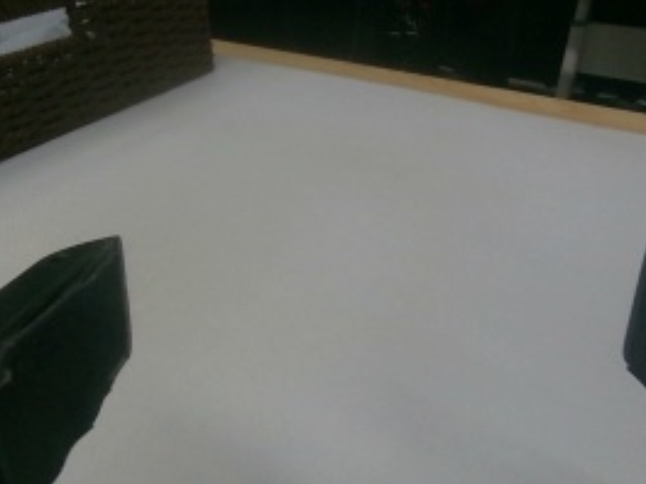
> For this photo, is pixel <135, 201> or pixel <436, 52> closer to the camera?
Pixel <135, 201>
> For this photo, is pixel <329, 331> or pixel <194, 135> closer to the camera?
Pixel <329, 331>
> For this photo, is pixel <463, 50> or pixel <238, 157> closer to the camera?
Pixel <238, 157>
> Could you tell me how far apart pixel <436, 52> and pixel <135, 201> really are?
~176.6 cm
